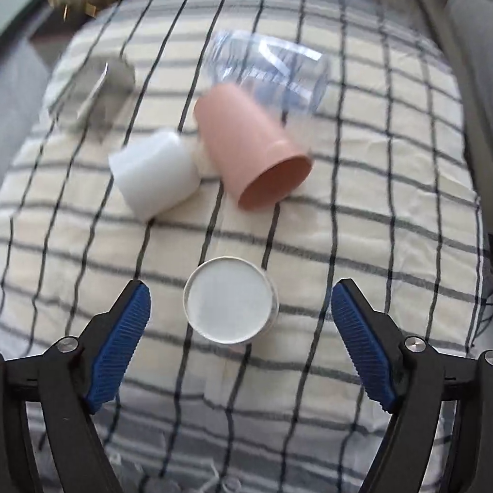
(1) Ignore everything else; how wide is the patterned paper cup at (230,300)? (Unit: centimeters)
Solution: 5.4
